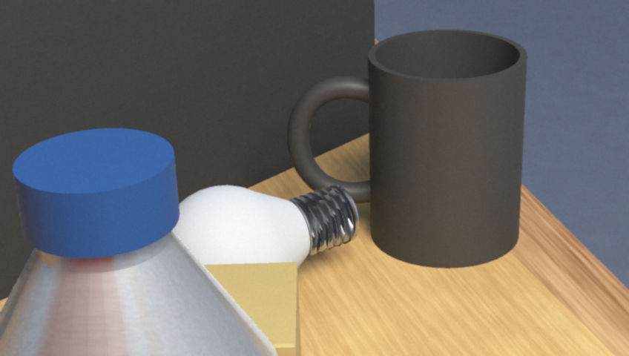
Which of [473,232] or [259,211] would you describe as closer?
[259,211]

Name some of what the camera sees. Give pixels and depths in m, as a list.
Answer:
- mug (433,144): 0.482 m

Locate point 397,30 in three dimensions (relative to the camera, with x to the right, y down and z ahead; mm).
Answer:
(259, -464, 3644)

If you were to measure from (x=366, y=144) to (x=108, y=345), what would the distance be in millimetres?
426

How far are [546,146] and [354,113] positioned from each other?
2.221 meters

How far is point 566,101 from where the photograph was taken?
10.005 feet

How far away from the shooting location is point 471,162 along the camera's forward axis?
48.5 centimetres

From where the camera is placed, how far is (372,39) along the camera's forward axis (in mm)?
626

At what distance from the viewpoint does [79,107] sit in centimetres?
49.6

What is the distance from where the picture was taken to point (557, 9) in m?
3.786

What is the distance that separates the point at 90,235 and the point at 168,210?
0.053 ft

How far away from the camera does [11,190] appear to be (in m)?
0.482

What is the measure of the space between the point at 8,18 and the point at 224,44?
0.388 ft

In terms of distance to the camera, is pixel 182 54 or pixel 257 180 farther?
pixel 257 180

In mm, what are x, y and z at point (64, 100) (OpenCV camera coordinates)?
(-105, -33, 489)

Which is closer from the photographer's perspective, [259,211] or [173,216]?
[173,216]

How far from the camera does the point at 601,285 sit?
0.489 meters

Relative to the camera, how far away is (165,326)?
0.217 metres
